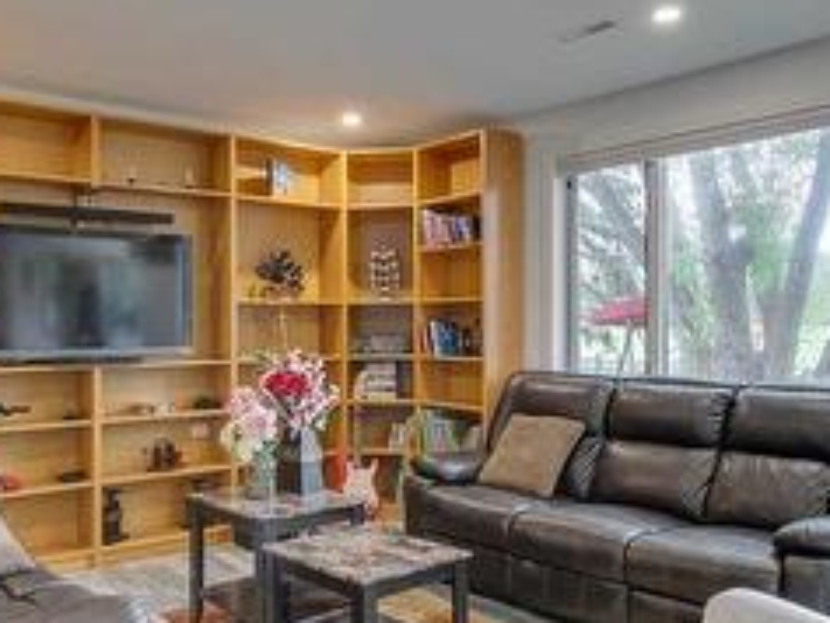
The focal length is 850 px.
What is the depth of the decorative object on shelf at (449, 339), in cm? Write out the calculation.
Edge pixels: (424, 337), (482, 337)
Actual size ≈ 35.7 cm
Size in the image = 482 - 424 = 58 px
Distance from the camera = focal length * actual size / size in the image = 850 * 35.7 / 58 = 523.2 cm
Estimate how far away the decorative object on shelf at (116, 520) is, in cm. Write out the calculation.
Edge pixels: (108, 487), (116, 544)
Actual size ≈ 30.5 cm
Size in the image = sqrt((116 - 108)^2 + (544 - 487)^2) = 58 px
Distance from the camera = focal length * actual size / size in the image = 850 * 30.5 / 58 = 447.0 cm
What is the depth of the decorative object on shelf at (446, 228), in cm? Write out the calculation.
Edge pixels: (419, 227), (481, 227)
Actual size ≈ 37.0 cm
Size in the image = 481 - 419 = 62 px
Distance from the camera = focal length * actual size / size in the image = 850 * 37.0 / 62 = 507.3 cm
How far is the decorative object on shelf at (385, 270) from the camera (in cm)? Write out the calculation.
Edge pixels: (384, 243), (384, 297)
Actual size ≈ 35.0 cm
Size in the image = 297 - 243 = 54 px
Distance from the camera = focal length * actual size / size in the image = 850 * 35.0 / 54 = 550.9 cm
